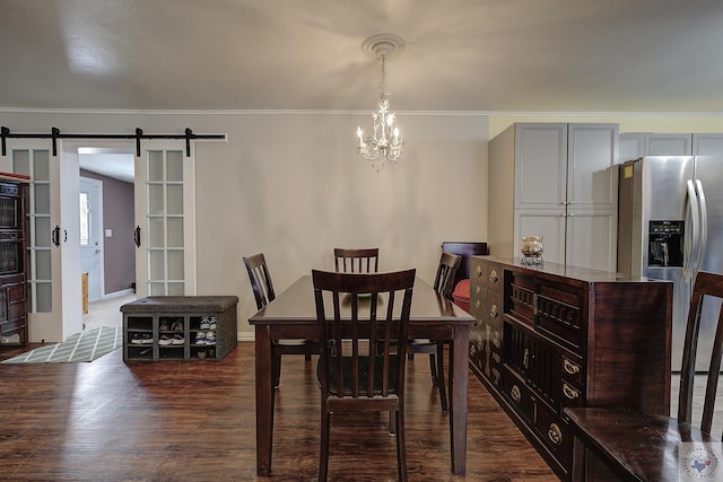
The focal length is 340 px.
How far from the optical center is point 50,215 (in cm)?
356

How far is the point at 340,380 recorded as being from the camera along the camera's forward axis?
1.44 m

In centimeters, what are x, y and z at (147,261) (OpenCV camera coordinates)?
(-228, 22, 359)

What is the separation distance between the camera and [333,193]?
3.60 metres

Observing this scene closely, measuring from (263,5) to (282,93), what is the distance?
124 centimetres

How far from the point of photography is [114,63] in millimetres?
2520

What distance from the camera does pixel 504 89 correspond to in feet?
9.84

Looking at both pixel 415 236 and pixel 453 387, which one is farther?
pixel 415 236

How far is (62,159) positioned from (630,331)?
4.90m

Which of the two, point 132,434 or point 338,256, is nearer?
point 132,434

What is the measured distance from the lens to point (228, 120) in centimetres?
357

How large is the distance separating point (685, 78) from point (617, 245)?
1.44m

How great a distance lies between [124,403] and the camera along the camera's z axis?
7.47 feet

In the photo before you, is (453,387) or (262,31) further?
(262,31)

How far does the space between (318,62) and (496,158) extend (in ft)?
6.49

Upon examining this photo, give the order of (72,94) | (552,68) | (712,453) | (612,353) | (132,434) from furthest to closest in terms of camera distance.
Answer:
1. (72,94)
2. (552,68)
3. (132,434)
4. (612,353)
5. (712,453)

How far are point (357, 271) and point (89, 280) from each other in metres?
5.07

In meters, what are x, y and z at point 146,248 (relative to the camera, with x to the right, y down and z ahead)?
(-2.29, 0.08, 3.59)

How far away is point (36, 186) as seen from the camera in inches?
141

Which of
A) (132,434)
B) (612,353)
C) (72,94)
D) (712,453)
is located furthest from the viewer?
(72,94)

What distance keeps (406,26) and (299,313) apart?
1.81 meters

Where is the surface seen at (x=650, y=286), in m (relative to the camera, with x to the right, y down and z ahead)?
(1.16, 0.18, 1.36)

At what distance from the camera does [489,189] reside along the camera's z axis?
358cm
